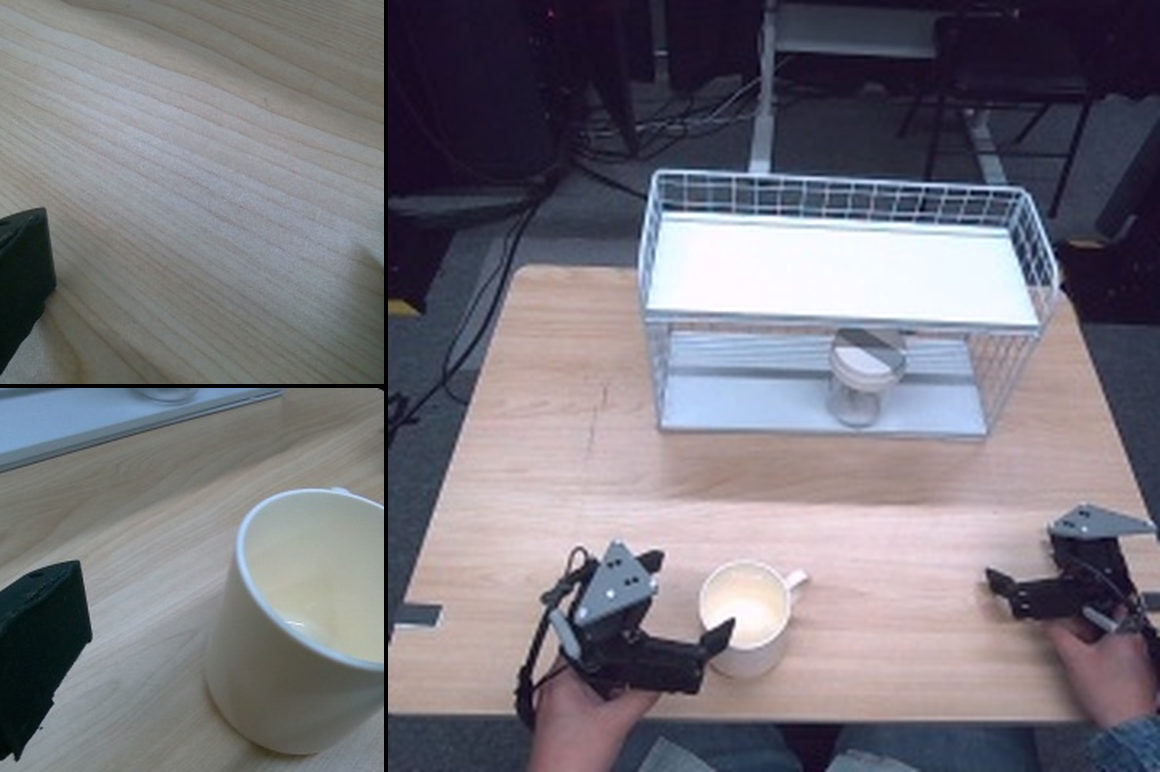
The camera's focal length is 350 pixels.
1. Is the spot at x=328, y=488 more in the foreground than the mug near x=321, y=628?
no
2. How far off is the spot at x=237, y=742 from whoever took this picture, in centimeters? Number only.
16.1
3. Camera-wise, the spot at x=148, y=550 or the spot at x=264, y=755, which is closer?
spot at x=264, y=755
4. Work out how far the spot at x=177, y=449 is from the camera's viewpoint. Measure in centimeters. Number only.
31.7
5. farther from camera: the spot at x=335, y=609 than the spot at x=192, y=604?
no
6. Say how far the spot at x=148, y=550 is from the mug near x=321, y=628. Measure in centimeters. Number only.
12.1
